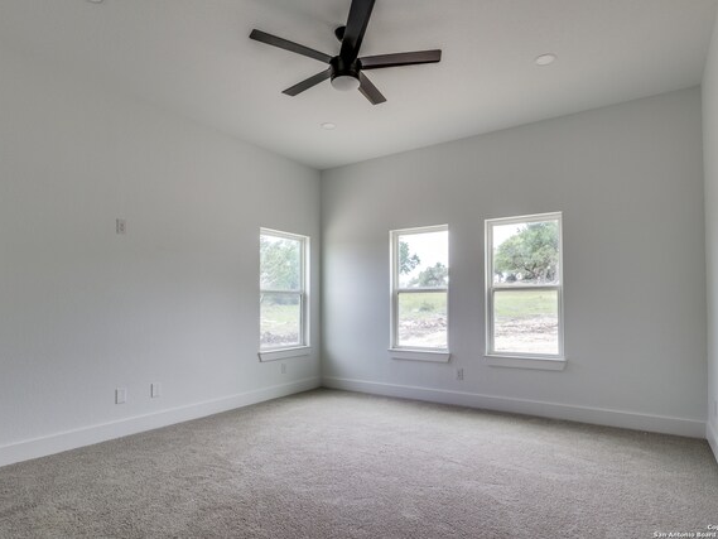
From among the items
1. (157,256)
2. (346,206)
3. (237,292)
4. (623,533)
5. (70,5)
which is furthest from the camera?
(346,206)

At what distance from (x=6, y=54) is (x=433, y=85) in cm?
314

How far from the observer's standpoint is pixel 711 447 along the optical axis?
3412 mm

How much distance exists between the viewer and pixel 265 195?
526 cm

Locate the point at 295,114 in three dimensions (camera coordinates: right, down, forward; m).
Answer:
(-0.60, -1.47, 4.29)

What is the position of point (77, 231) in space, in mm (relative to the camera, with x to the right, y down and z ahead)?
(-2204, -297, 3547)

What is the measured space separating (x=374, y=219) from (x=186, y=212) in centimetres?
222

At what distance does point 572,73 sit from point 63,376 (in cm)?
454

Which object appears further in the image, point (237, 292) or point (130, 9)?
point (237, 292)

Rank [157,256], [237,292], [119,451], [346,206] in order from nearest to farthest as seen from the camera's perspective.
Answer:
[119,451] → [157,256] → [237,292] → [346,206]

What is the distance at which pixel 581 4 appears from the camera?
2.74 m

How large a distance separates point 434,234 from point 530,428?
7.51 ft

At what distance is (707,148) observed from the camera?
11.6 feet

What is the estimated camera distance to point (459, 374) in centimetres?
487

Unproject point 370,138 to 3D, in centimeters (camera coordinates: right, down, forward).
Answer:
(12, -143, 495)

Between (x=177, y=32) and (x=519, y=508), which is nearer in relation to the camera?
(x=519, y=508)

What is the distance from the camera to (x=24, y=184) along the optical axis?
10.7 feet

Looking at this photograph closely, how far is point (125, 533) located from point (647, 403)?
13.0 feet

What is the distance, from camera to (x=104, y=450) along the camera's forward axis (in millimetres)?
3396

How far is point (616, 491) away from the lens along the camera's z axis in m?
2.69

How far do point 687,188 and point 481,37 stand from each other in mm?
2220

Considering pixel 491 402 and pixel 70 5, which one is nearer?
pixel 70 5

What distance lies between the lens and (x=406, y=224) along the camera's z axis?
17.5 ft
